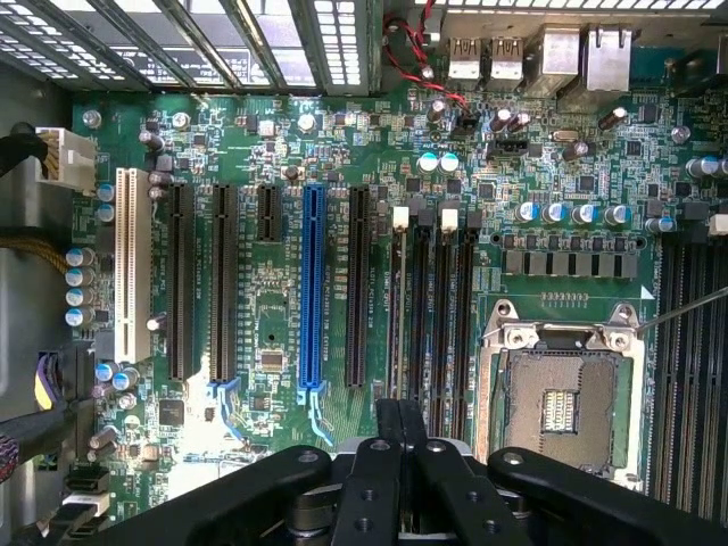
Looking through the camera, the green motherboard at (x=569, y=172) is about 20 centimetres away.
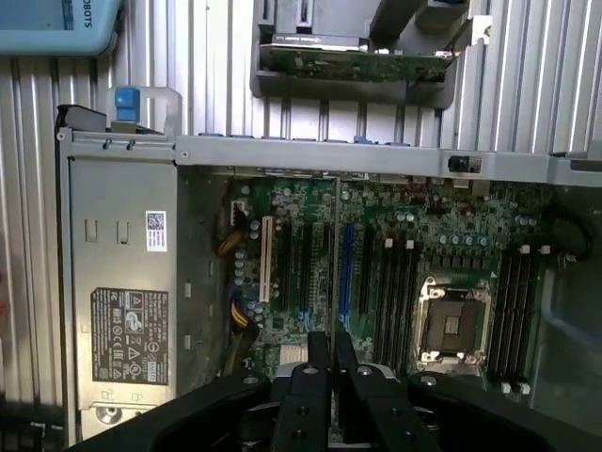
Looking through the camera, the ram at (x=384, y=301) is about 39 centimetres away.
